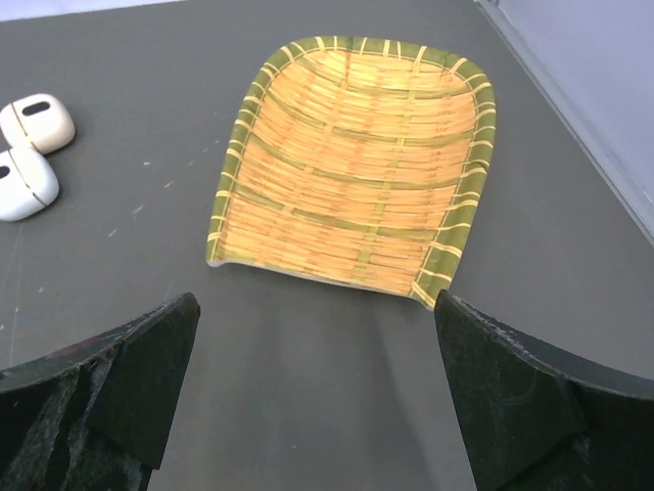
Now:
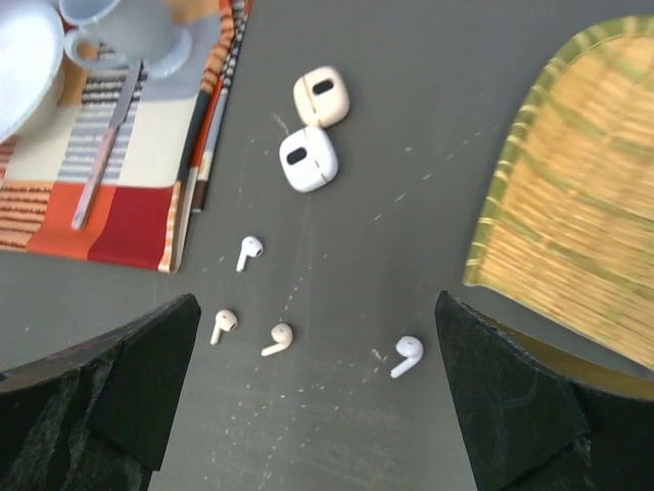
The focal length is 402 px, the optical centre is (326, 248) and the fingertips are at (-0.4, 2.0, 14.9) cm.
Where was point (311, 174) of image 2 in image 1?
[17, 195]
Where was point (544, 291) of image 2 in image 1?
[294, 251]
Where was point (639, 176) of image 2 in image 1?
[360, 151]
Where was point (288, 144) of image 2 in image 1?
out of view
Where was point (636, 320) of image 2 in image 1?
[384, 256]
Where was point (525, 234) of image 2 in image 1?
[267, 205]
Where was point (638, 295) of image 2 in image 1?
[381, 235]
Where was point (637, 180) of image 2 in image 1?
[359, 154]
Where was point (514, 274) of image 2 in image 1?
[261, 241]
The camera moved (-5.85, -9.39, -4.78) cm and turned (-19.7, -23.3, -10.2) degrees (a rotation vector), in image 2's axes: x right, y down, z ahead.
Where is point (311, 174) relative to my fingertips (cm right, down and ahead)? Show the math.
In image 1: (17, 195)
Lens distortion: small
Without the rotation = (17, 195) rotated by (19.7, 23.3, 10.2) degrees = (228, 28)
Parallax in y = 28 - 174 = -146 px
Pixels from centre = 28 - 248 = -220 px
Depth = (focal length * move down - pixels from centre * move ahead) / parallax = (402 * (-9.39) - (-220) * (-4.78)) / (-146) = (-3774.78 - 1051.6) / (-146) = -4826.38 / (-146) = 33.1 cm
Right of the camera = (x - centre x) * depth / focal length = (311 - 326) * 33.1 / 402 = -1.2 cm
Down from the camera = (y - centre y) * depth / focal length = (174 - 248) * 33.1 / 402 = -6.1 cm
From the fingertips = (right, down, depth) - fingertips = (-1.2, -6.1, 33.1) - (-0.4, 2.0, 14.9) = (-0.8, -8.1, 18.2) cm
Between the fingers? no
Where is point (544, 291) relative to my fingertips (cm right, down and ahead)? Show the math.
In image 1: (294, 251)
Lens distortion: small
Without the rotation = (294, 251) rotated by (19.7, 23.3, 10.2) degrees = (480, 112)
Parallax in y = 112 - 291 = -179 px
Pixels from centre = 112 - 248 = -136 px
Depth = (focal length * move down - pixels from centre * move ahead) / parallax = (402 * (-9.39) - (-136) * (-4.78)) / (-179) = (-3774.78 - 650.08) / (-179) = -4424.86 / (-179) = 24.7 cm
Right of the camera = (x - centre x) * depth / focal length = (544 - 326) * 24.7 / 402 = 13.4 cm
Down from the camera = (y - centre y) * depth / focal length = (291 - 248) * 24.7 / 402 = 2.6 cm
From the fingertips = (right, down, depth) - fingertips = (13.4, 2.6, 24.7) - (-0.4, 2.0, 14.9) = (13.8, 0.6, 9.8) cm
Between the fingers? no
